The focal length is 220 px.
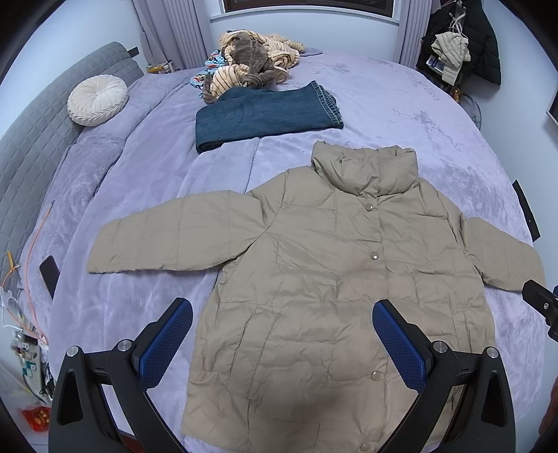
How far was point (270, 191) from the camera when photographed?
1.320 feet

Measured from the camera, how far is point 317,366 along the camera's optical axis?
251mm

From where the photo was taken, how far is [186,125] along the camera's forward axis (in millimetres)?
580

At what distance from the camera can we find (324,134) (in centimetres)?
51.7

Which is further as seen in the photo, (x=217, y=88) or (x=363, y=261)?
(x=217, y=88)

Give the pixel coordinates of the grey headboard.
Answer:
(31,146)

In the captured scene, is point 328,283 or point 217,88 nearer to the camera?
point 328,283

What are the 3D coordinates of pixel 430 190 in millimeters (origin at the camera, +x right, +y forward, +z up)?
(320, 365, 99)

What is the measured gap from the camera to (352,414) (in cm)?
20.6

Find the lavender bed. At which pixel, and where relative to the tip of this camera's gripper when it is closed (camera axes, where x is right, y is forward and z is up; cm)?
[401, 114], offset (42.6, 44.2, 46.4)

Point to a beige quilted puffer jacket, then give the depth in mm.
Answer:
[334, 278], 316 mm

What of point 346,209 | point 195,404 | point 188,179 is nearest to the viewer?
point 195,404

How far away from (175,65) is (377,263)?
2213mm

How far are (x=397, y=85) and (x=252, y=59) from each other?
2.090ft

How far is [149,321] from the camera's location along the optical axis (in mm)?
329

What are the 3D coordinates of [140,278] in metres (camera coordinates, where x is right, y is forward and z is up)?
(-0.277, 0.361, -0.082)

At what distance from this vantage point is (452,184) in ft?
1.349

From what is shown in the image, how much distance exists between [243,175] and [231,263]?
0.219 metres

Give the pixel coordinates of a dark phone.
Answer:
(48,275)

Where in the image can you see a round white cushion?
(97, 100)

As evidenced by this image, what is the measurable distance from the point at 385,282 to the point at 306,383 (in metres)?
0.191

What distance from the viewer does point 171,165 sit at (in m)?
0.498
